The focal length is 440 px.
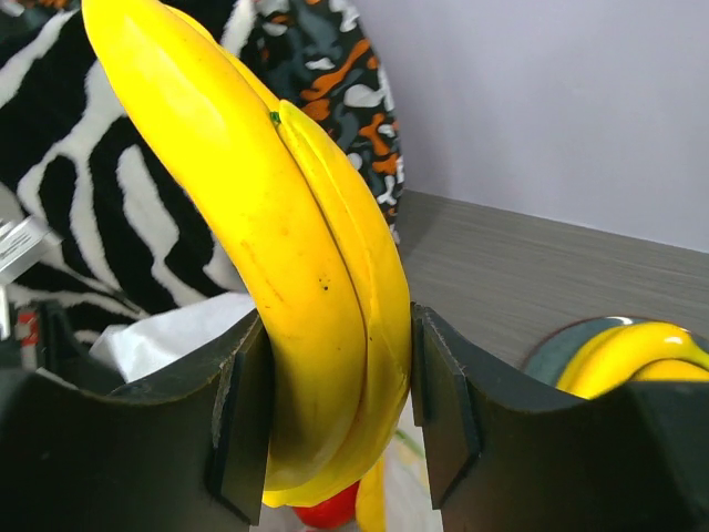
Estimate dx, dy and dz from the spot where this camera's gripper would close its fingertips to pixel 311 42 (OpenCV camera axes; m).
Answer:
(-0.037, -0.217, 0.235)

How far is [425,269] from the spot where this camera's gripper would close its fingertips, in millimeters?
449

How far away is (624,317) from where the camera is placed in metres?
0.455

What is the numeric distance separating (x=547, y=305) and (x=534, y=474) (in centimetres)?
48.9

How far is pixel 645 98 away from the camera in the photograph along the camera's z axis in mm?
408

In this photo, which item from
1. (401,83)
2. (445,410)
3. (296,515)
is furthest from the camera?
(401,83)

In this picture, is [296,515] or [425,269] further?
[425,269]

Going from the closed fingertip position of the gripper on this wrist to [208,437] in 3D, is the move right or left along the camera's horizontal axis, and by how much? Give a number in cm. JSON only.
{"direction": "left", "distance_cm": 2.2}

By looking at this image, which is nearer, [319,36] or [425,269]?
[319,36]

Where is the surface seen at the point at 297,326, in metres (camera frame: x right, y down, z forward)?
(-0.014, 0.015, 0.107)

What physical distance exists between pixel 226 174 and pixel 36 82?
1.275 ft

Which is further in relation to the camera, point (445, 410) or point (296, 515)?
point (296, 515)

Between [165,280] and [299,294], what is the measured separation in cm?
47.0

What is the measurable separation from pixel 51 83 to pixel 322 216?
1.286ft

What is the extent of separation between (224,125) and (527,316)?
0.473 m

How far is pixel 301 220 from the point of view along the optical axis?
101 mm

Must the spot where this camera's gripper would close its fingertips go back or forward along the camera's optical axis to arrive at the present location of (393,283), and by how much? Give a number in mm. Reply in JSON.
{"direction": "back", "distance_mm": 30}

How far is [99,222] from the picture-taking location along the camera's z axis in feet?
1.514

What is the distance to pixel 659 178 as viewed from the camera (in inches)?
17.96

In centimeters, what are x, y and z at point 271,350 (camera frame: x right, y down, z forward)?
(-2.3, 2.4, 12.0)

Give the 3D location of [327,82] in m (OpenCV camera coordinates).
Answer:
(-0.028, -0.176, 0.417)

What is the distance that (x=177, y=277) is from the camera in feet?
1.690

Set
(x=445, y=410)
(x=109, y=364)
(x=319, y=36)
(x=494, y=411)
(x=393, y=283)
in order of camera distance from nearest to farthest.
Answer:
1. (x=494, y=411)
2. (x=445, y=410)
3. (x=393, y=283)
4. (x=109, y=364)
5. (x=319, y=36)

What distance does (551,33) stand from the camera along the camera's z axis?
1.352ft

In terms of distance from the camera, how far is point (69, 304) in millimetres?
556

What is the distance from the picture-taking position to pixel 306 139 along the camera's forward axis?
10.4 centimetres

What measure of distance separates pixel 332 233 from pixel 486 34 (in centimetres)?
43.6
